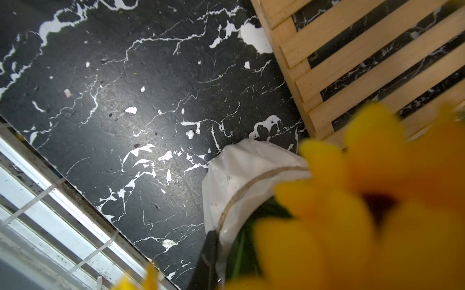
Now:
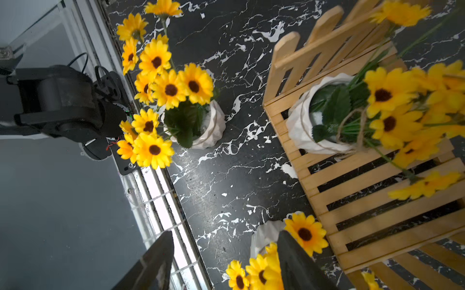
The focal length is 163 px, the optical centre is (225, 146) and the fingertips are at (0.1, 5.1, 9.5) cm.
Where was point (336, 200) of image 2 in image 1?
[337, 78]
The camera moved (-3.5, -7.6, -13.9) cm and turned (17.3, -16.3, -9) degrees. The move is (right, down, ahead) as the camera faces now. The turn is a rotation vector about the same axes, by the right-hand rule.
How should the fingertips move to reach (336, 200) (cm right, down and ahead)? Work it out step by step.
Match in image 1: (337, 78)
Lens distortion: small
With the camera's turn undone = (337, 78) rotated by (-17.3, 16.3, 9) degrees = (420, 145)
Shift in x = 420 - 336 = 84 px
Pixels from centre = 420 - 225 = 195 px
Depth = (focal length · move right - pixels from centre · move ahead) / shift = (163 · (-3.5) - 195 · (-13.9)) / 84 = (-570.5 - (-2710.5)) / 84 = 2140 / 84 = 25.5 cm
Right of the camera ≈ 17.5 cm
Down from the camera ≈ 7.9 cm
From the fingertips = (right, down, depth) - fingertips = (17.5, 7.9, 25.5) - (0.1, 5.1, 9.5) = (17.4, 2.8, 16.0) cm
Between the fingers? no
